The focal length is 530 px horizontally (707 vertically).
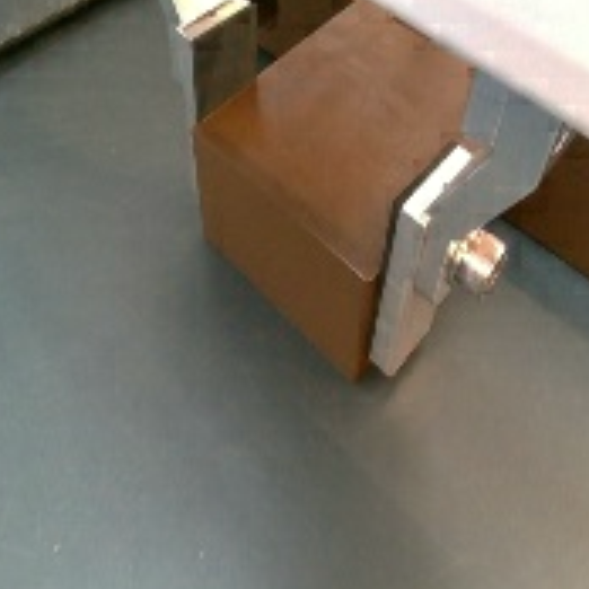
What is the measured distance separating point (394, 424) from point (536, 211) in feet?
0.226

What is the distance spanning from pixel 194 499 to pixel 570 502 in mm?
88

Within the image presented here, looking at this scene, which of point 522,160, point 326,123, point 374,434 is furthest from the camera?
point 326,123

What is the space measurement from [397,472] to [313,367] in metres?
0.031

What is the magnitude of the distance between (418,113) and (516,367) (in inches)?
2.44

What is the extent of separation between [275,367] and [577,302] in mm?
88

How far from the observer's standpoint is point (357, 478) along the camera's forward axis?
0.126 m

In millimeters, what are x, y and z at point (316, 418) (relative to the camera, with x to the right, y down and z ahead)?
(6, 24, 134)

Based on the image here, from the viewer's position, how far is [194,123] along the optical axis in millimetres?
164

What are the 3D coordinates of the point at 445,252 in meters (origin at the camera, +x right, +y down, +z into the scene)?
(0.032, -0.007, 0.117)

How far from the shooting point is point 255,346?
0.477ft

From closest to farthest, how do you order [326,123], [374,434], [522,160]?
[522,160] < [374,434] < [326,123]

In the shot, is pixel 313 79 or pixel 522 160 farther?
pixel 313 79

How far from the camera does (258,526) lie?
0.119 m

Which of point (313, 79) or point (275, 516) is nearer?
point (275, 516)

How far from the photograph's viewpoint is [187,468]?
0.414 ft

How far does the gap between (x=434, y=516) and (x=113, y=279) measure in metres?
0.103

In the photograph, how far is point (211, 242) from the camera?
0.535 ft

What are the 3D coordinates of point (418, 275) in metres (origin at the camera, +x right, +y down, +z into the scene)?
(0.028, -0.003, 0.121)

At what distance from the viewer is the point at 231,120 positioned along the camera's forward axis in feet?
0.515

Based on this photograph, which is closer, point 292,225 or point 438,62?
point 292,225

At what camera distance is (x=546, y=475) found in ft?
0.416

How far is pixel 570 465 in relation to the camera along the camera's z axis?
12.8 centimetres
